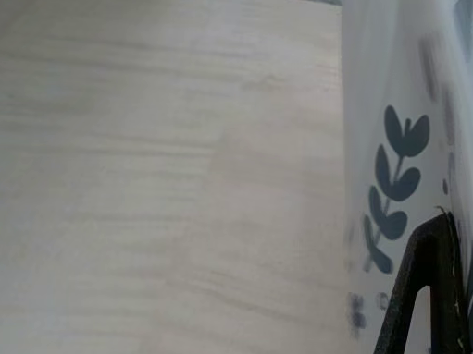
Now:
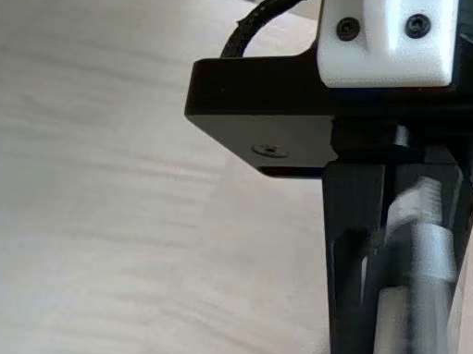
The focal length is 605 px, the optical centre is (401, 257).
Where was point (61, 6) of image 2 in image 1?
[38, 7]
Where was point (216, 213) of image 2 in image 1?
[214, 185]
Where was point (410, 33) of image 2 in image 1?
out of view
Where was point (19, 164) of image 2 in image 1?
[9, 157]
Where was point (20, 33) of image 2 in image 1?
out of view
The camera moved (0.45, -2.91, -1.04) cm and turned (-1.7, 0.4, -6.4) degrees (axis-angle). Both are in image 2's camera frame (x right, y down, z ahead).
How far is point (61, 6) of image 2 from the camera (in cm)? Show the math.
Same point in image 1: (38, 7)
Lens distortion: too large to triangulate
Depth ~ 33.4 cm
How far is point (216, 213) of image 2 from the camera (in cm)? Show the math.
Same point in image 1: (214, 185)
Lens distortion: small
Corrected for the turn = (214, 185) rotated by (1.7, -0.4, 6.4) degrees = (219, 146)
Shift in y = 146 - 213 = -67 px
Pixels from centre = 146 - 257 = -111 px
Depth = (focal length * move down - pixels from centre * move ahead) / shift = (605 * (-2.91) - (-111) * (-1.04)) / (-67) = (-1760.55 - 115.44) / (-67) = -1875.99 / (-67) = 28.0 cm
